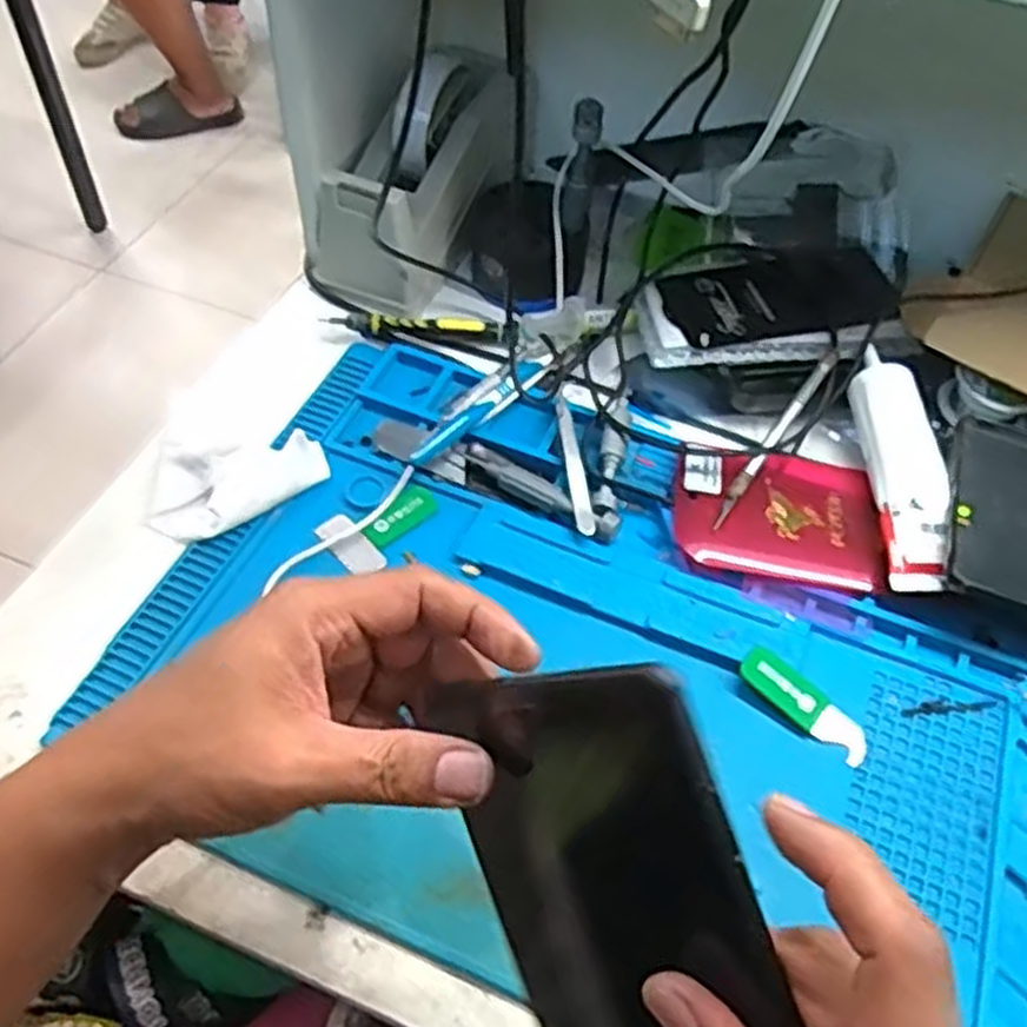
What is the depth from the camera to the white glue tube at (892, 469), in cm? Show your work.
Opposite edges: (872, 345), (927, 593)
Real span across the line of sight ≈ 14.4 cm
Span in pixels = √((927 - 872)² + (593 - 345)²) = 254 px
Focal length ≈ 930 px
Distance from the camera = focal length × real span / span in pixels = 930 × 14.4 / 254 = 52.7 cm
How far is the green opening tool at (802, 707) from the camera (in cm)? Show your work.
Opposite edges: (745, 657), (866, 757)
Real span across the line of sight ≈ 7.8 cm
Span in pixels = √((866 - 745)² + (757 - 657)²) = 157 px
Distance from the camera = focal length × real span / span in pixels = 930 × 7.8 / 157 = 46.2 cm
